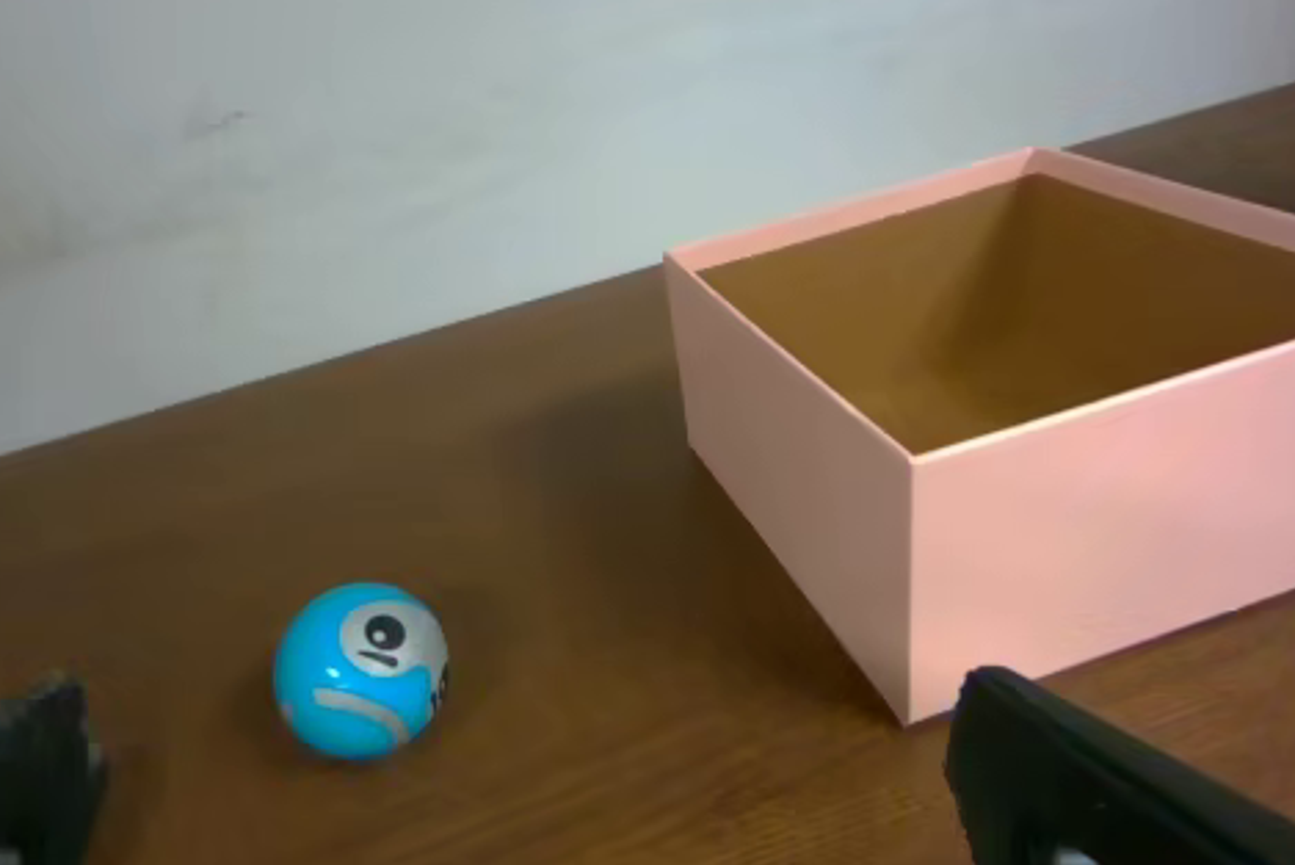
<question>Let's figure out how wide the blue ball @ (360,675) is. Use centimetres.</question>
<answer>5.6</answer>
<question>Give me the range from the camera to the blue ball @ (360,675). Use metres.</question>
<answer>0.285</answer>
